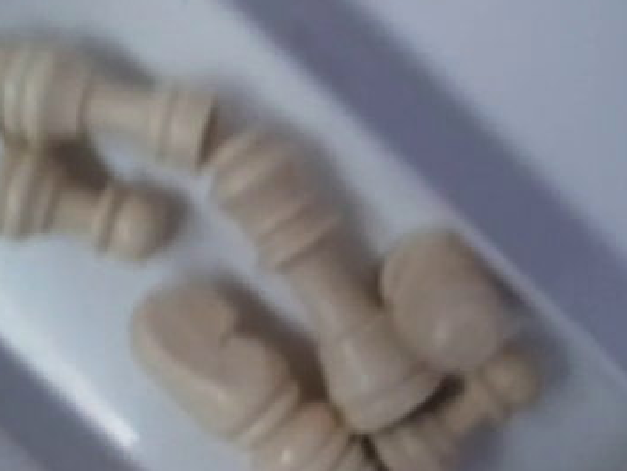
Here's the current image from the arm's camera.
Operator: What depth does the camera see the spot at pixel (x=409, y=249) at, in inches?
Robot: 5.5 in
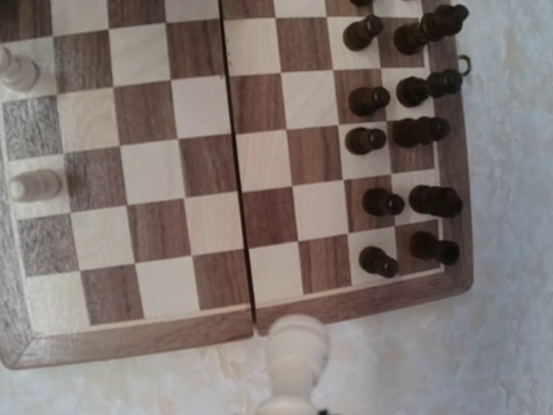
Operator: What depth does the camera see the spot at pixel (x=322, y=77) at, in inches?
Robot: 9.3 in
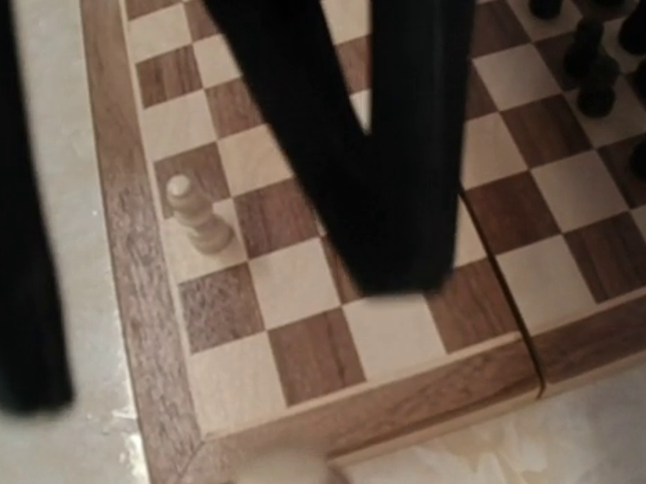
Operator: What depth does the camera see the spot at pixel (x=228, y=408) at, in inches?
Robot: 9.9 in
